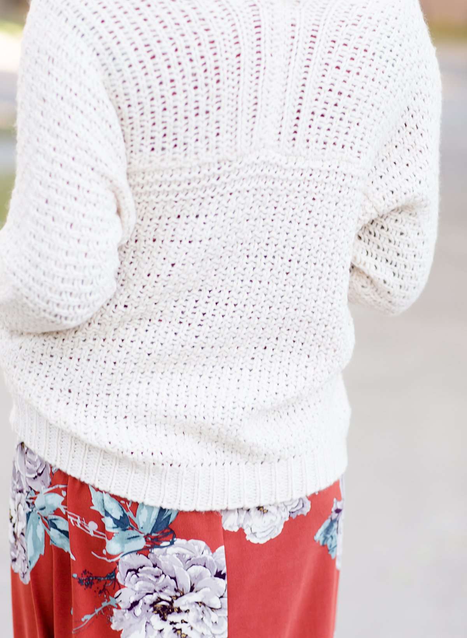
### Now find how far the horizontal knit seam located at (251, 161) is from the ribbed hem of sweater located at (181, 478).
Just about 0.38 m.

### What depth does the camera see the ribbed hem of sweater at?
The depth is 1.46 m.

